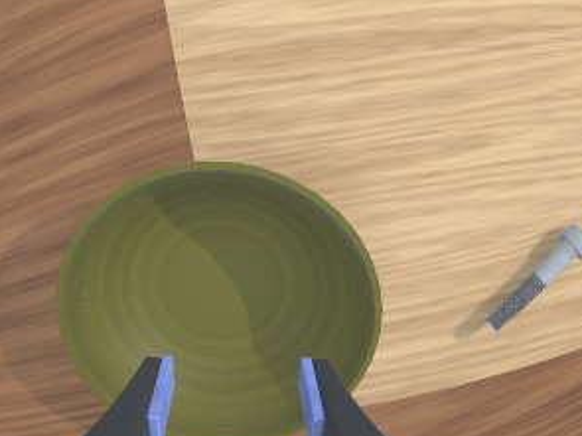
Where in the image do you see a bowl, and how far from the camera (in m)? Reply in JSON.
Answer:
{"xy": [218, 298], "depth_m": 0.237}

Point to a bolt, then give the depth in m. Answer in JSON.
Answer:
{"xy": [543, 275], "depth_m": 0.238}

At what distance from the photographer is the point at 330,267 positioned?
22.3 centimetres

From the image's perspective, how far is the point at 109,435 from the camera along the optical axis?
0.078 meters

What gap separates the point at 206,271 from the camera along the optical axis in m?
0.232

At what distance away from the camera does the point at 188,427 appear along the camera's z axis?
221 millimetres

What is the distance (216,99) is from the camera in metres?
0.213
